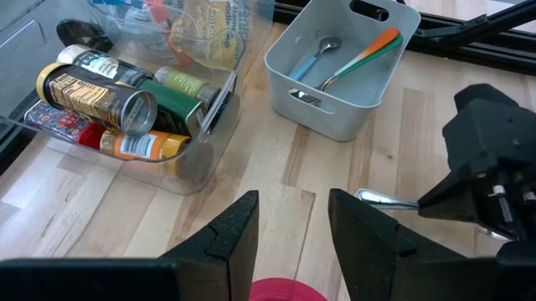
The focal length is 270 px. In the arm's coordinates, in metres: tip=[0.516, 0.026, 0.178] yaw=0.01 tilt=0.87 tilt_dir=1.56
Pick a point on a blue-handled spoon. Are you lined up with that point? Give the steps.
Blue-handled spoon: at (314, 57)
Where the gripper would land if it went straight down: (278, 265)
Gap right in the image ≈ 0.058 m
Gap up in the image ≈ 0.286 m
Image right, in the arm's axes = (cos(yaw), sin(yaw)) = (cos(0.01), sin(0.01)) = (1.000, 0.010)
Image up, in the arm's axes = (-sin(yaw), cos(yaw)) = (-0.010, 1.000)
Move = gap right × image right + gap up × image up = 0.058 × (1.000, 0.010) + 0.286 × (-0.010, 1.000) = (0.055, 0.287) m
Target = tip + move = (0.516, 0.026) + (0.055, 0.287) = (0.571, 0.313) m
Length of the move = √(0.055² + 0.287²) = 0.292 m
Lined up (within 0.02 m)? 0.292 ≥ 0.02, so no
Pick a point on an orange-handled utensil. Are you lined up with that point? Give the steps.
Orange-handled utensil: at (368, 51)
Where the gripper would land if it went straight down: (278, 265)
Gap right in the image ≈ 0.129 m
Gap up in the image ≈ 0.274 m
Image right, in the arm's axes = (cos(yaw), sin(yaw)) = (cos(0.01), sin(0.01)) = (1.000, 0.010)
Image up, in the arm's axes = (-sin(yaw), cos(yaw)) = (-0.010, 1.000)
Move = gap right × image right + gap up × image up = 0.129 × (1.000, 0.010) + 0.274 × (-0.010, 1.000) = (0.126, 0.275) m
Target = tip + move = (0.516, 0.026) + (0.126, 0.275) = (0.642, 0.301) m
Length of the move = √(0.126² + 0.275²) = 0.302 m
Lined up (within 0.02 m)? 0.302 ≥ 0.02, so no
